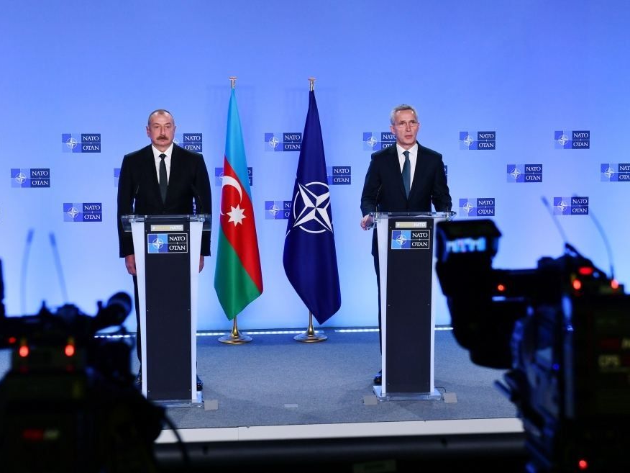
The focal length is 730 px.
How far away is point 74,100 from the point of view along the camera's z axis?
6.33m

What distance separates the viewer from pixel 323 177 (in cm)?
597

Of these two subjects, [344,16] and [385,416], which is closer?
[385,416]

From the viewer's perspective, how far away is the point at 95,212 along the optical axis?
21.0 ft

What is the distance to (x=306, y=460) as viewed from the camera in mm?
2090

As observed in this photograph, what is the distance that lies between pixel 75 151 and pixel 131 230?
2673 mm

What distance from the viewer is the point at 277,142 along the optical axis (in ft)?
21.3

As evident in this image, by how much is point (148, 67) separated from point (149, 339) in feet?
10.2

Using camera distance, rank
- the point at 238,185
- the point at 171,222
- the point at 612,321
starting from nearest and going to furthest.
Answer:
the point at 612,321
the point at 171,222
the point at 238,185

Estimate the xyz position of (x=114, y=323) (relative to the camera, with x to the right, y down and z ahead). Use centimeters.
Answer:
(-48, 21, 174)

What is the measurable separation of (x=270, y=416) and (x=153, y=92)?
3.43 metres

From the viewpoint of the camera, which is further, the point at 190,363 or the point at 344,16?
the point at 344,16

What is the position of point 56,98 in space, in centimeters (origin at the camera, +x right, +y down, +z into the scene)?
(-224, -119, 631)

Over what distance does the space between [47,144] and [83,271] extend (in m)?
1.15

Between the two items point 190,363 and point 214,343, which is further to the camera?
point 214,343

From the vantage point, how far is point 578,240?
6.73m

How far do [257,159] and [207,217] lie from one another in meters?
2.57

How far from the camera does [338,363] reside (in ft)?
17.6

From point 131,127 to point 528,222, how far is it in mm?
3676

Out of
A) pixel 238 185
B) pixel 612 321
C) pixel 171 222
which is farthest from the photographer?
pixel 238 185

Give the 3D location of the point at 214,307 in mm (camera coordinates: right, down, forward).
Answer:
(-902, 640, 6573)

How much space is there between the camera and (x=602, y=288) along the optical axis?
149cm

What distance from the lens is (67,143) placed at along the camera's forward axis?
6343mm
